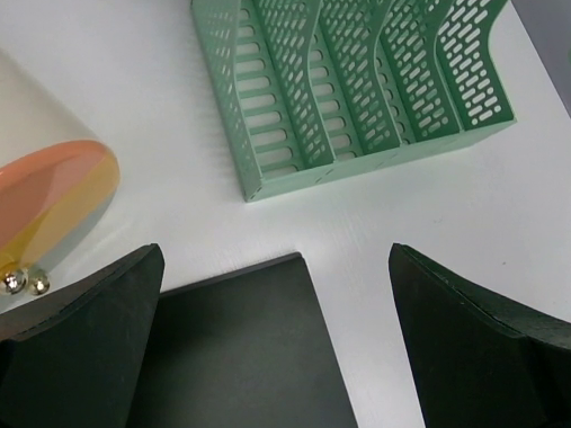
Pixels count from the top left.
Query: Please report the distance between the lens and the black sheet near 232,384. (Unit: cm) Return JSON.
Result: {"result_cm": 46.4}
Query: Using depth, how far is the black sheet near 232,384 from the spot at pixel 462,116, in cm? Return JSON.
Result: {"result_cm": 44.8}
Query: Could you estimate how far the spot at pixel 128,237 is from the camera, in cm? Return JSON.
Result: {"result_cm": 47.2}
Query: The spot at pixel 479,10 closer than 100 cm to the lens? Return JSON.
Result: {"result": true}
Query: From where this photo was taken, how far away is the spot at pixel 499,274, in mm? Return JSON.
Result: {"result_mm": 576}
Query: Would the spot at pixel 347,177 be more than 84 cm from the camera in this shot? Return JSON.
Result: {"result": false}
